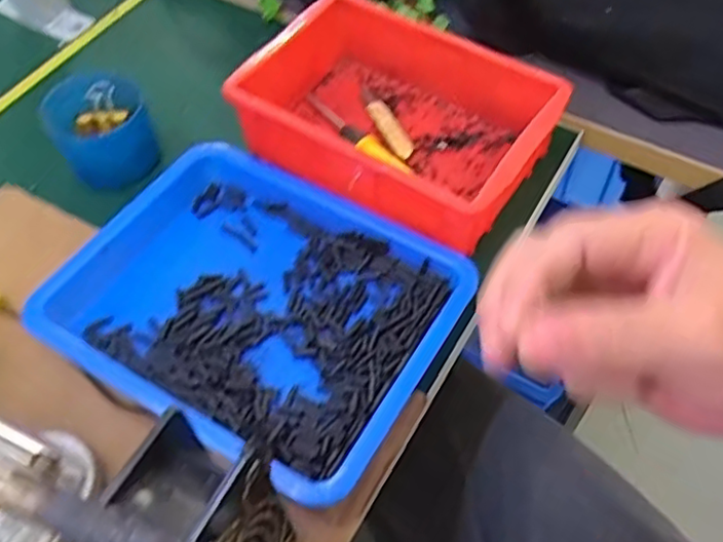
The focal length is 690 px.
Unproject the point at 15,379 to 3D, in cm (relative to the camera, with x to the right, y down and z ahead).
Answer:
(-19.4, 6.1, 39.4)

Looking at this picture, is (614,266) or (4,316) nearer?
(614,266)

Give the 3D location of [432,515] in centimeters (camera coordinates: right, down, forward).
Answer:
(5.3, 18.1, 50.2)

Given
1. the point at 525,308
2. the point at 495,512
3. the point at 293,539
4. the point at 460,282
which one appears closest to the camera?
the point at 525,308

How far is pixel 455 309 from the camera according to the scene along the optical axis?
1.354 feet

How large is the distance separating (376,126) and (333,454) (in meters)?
0.251

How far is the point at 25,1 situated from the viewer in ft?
1.935

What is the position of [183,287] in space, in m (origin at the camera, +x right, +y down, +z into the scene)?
(-0.111, 0.011, 0.435)

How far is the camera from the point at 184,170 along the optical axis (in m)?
0.460

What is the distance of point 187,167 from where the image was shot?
1.511ft

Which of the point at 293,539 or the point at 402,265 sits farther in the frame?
the point at 402,265

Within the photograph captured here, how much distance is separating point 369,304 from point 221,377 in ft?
0.326

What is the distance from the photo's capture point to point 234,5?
608 millimetres

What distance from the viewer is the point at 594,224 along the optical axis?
0.244 meters

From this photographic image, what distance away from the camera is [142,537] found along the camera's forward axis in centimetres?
21.2

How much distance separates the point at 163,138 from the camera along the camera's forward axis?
1.658 feet

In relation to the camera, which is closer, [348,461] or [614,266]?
[614,266]

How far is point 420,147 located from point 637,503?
29.4cm

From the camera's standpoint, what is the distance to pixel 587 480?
1.532 feet

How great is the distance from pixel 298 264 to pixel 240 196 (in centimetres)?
7.4

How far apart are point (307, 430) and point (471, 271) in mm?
137

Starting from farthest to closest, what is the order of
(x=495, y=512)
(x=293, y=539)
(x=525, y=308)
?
1. (x=495, y=512)
2. (x=293, y=539)
3. (x=525, y=308)

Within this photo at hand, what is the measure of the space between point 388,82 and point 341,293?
197mm
